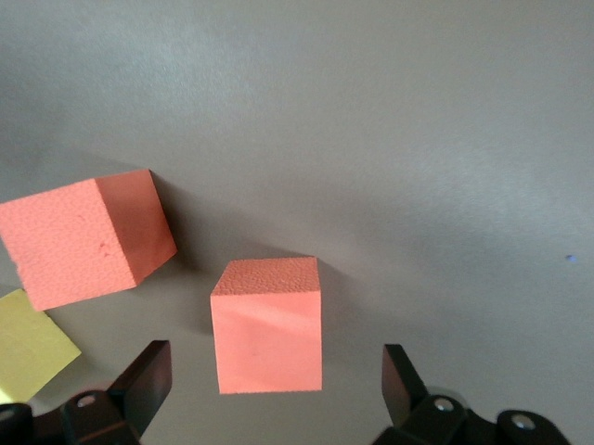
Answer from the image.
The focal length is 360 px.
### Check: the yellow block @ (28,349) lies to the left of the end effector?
yes

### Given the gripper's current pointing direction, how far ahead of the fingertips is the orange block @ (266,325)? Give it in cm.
3.2 cm

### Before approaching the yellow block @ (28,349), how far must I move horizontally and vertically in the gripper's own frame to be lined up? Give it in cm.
left: 16.9 cm, down: 2.5 cm

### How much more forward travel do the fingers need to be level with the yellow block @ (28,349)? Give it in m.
0.069 m

